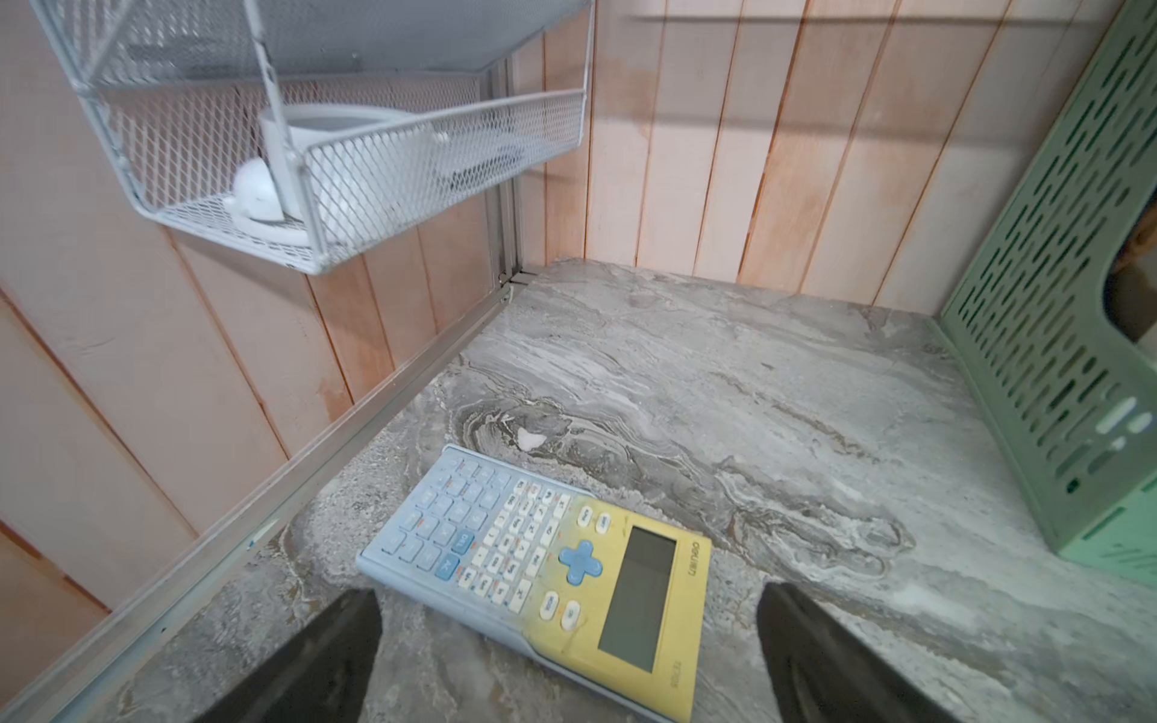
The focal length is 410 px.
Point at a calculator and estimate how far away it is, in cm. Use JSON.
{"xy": [572, 578], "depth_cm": 18.7}
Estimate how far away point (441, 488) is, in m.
0.23
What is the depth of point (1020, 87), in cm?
31.5
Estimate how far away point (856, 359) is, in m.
0.35
